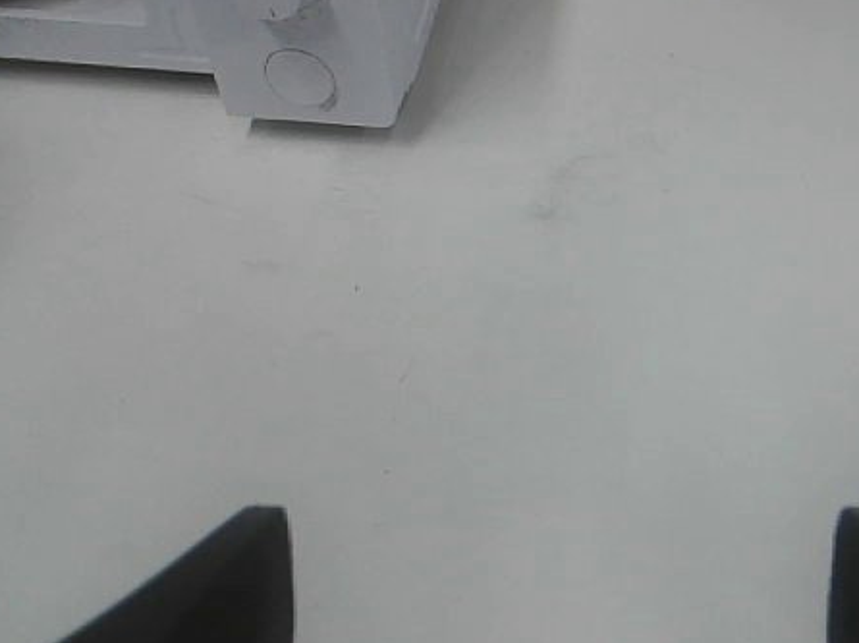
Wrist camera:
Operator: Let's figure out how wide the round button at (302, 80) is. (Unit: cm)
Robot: 3.5 centimeters
